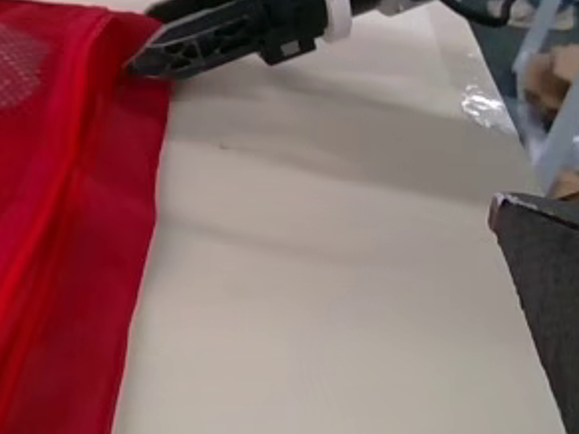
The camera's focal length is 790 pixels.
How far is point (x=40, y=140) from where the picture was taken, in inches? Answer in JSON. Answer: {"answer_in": 12.4}
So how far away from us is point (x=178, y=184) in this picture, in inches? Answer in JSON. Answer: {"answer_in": 13.3}
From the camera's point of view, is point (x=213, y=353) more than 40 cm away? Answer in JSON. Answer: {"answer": false}
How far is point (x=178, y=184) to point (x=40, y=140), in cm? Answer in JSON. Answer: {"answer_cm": 6.2}
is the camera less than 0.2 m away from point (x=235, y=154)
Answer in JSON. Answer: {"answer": false}
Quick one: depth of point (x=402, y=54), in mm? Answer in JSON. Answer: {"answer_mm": 485}
